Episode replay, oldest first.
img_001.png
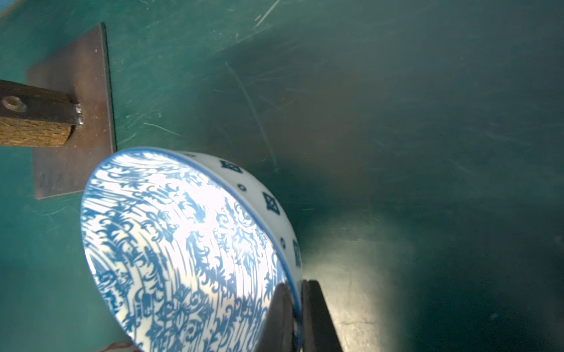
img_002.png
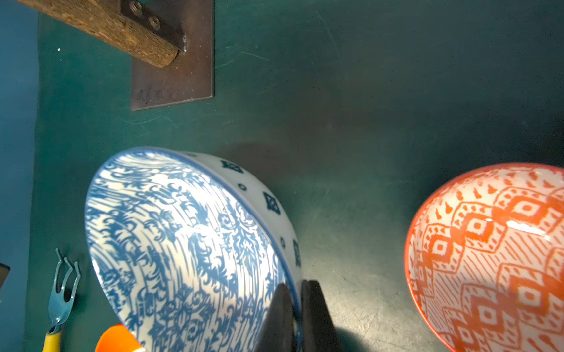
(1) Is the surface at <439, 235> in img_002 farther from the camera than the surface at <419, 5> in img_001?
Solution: Yes.
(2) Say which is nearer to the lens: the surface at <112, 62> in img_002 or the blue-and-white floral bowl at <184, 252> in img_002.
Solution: The blue-and-white floral bowl at <184, 252> in img_002.
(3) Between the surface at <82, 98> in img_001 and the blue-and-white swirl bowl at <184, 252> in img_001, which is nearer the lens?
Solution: The blue-and-white swirl bowl at <184, 252> in img_001.
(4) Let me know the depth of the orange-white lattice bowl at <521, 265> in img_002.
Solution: Around 6in.
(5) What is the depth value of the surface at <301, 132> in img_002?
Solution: Around 9in.
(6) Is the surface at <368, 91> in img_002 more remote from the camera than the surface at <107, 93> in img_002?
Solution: No.
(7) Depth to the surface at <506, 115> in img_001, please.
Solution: Around 4in.
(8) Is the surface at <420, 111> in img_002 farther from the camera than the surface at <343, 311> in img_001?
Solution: Yes.
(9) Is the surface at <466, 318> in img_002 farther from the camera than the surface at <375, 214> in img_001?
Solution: Yes.
